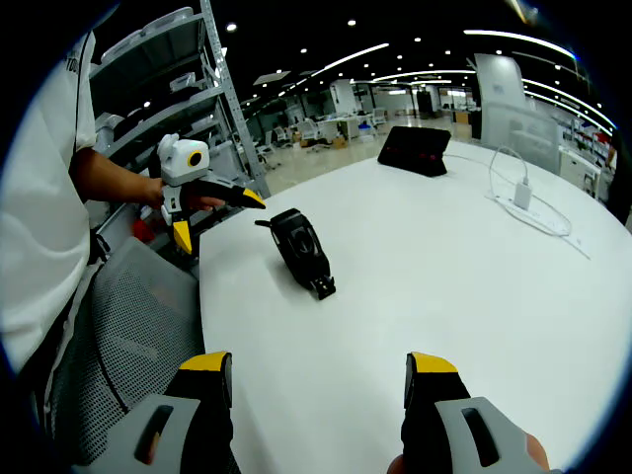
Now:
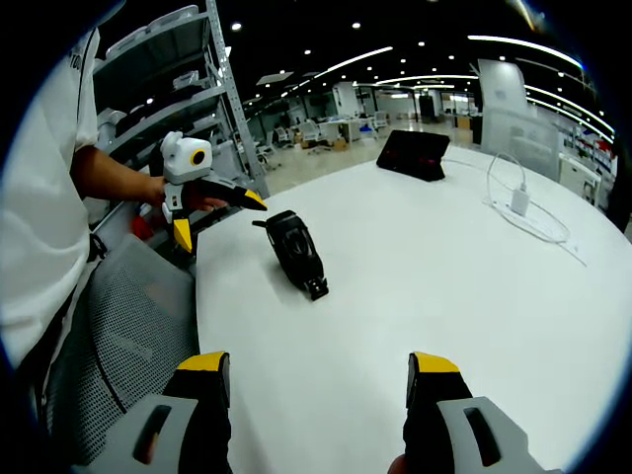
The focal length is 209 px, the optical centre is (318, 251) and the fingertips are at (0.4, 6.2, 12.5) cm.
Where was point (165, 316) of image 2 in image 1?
[168, 317]
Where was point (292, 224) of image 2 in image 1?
[298, 223]
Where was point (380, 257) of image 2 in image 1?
[386, 254]
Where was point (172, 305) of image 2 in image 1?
[175, 306]
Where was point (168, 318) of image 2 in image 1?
[171, 319]
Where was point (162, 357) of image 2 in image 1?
[167, 358]
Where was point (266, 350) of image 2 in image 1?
[272, 350]
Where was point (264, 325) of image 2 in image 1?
[270, 325]
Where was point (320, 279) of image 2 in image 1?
[327, 277]
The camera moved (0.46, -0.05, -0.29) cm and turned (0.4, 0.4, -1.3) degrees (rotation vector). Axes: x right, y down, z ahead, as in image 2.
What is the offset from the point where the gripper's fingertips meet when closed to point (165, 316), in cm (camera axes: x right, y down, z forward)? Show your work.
Match in image 1: (168, 317)
Lens distortion: too large to triangulate
Depth ≈ 23.0 cm
Right of the camera ≈ -21.9 cm
Down from the camera ≈ 9.2 cm
Offset = (right, down, depth) − fingertips = (-21.9, 9.2, 23.0) − (0.4, 6.2, 12.5) = (-22.3, 3.0, 10.5) cm
Between the fingers? no
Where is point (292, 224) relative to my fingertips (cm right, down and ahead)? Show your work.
Match in image 1: (298, 223)
Lens distortion: small
Without the rotation = (298, 223) rotated by (-0.4, -0.4, 1.3) degrees = (297, 224)
Shift in x = 297 − 292 = 5 px, too small to triangulate
Depth ≈ 24.4 cm
Right of the camera = (x − centre x) × depth ÷ focal length = (292 − 318) × 24.4 ÷ 209 = -3.0 cm
Down from the camera = (y − centre y) × depth ÷ focal length = (224 − 251) × 24.4 ÷ 209 = -3.2 cm
Offset = (right, down, depth) − fingertips = (-3.0, -3.2, 24.4) − (0.4, 6.2, 12.5) = (-3.4, -9.4, 11.9) cm
Between the fingers? no
